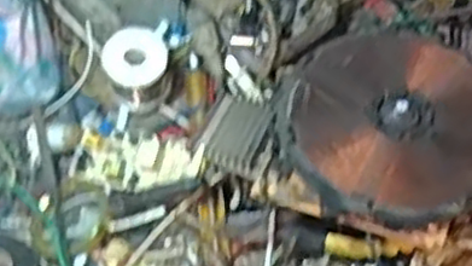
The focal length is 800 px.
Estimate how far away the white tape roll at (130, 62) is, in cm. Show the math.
Opposite edges: (100, 57), (169, 57)
Real size ≈ 5.5 cm
Size in the image = 169 - 100 = 69 px
Distance from the camera = focal length * real size / size in the image = 800 * 5.5 / 69 = 63.8 cm
